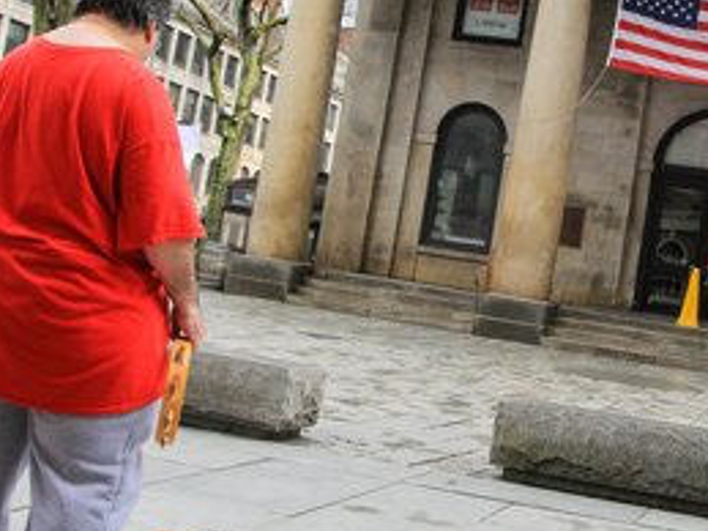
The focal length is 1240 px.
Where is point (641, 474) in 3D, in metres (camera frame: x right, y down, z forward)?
(1.78, 1.30, 7.68)

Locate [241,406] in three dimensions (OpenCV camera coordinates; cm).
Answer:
(-73, 93, 865)

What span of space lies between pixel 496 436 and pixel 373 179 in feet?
55.9

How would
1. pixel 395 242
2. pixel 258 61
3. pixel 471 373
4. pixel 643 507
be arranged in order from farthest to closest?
pixel 258 61
pixel 395 242
pixel 471 373
pixel 643 507

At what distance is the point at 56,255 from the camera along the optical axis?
356 cm

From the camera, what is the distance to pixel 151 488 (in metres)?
6.57

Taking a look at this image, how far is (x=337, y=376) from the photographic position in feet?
42.5

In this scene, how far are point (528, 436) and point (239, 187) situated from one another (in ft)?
84.4

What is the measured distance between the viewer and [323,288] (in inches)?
892

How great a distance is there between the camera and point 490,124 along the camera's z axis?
24.5 metres

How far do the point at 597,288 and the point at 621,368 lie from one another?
5486 mm

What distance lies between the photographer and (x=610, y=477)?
776 centimetres

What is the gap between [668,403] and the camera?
14045 millimetres

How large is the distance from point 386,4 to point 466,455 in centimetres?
1730

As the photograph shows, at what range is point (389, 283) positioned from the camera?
22.7 m

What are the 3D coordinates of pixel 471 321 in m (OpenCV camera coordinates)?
(2.00, 0.95, 21.17)

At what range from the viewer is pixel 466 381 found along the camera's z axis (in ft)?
45.7

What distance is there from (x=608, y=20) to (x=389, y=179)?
539cm

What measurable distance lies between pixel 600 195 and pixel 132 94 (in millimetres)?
20639

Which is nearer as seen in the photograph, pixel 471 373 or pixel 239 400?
pixel 239 400

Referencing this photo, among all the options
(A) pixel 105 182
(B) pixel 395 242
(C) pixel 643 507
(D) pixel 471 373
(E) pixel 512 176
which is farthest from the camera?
(B) pixel 395 242

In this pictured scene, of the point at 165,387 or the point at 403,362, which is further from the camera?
the point at 403,362

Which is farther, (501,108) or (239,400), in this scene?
(501,108)
